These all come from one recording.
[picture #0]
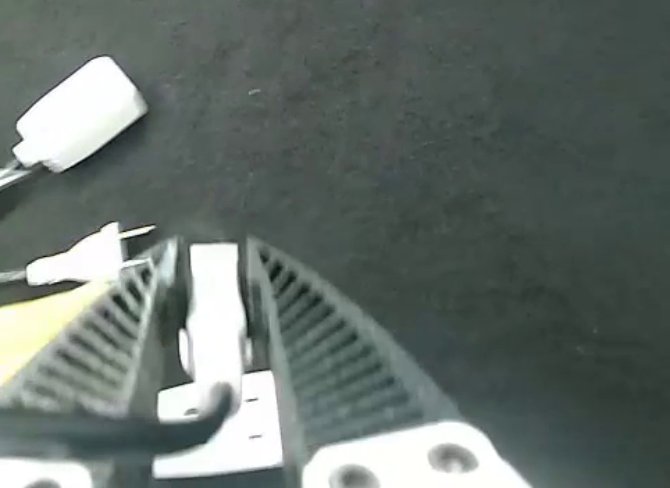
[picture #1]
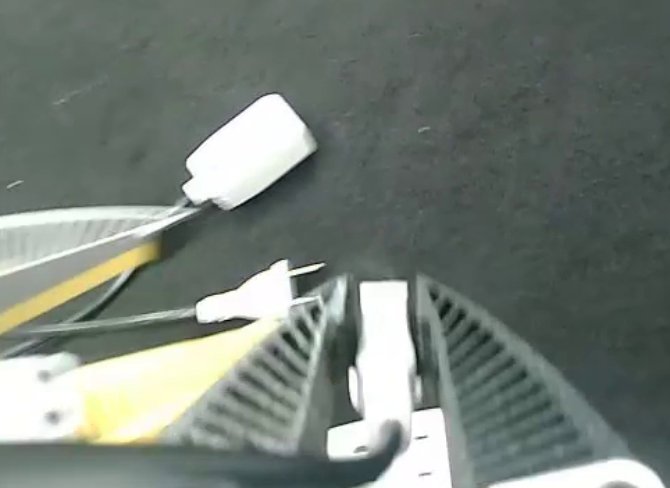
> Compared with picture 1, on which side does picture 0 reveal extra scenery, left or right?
right
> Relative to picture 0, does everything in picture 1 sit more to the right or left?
right
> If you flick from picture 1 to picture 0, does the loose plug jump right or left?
left
